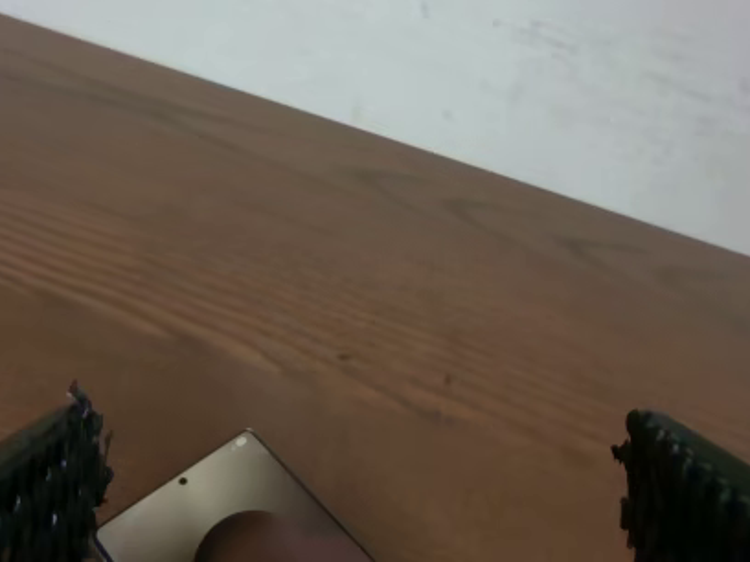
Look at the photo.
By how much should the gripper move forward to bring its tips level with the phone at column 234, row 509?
approx. 9.8 centimeters

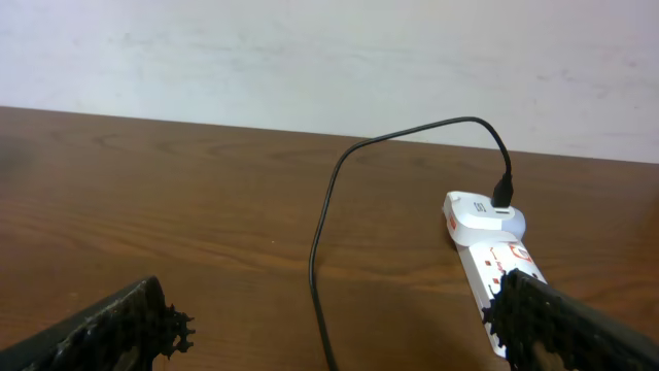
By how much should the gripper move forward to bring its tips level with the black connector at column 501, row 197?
approx. 22.7 centimeters

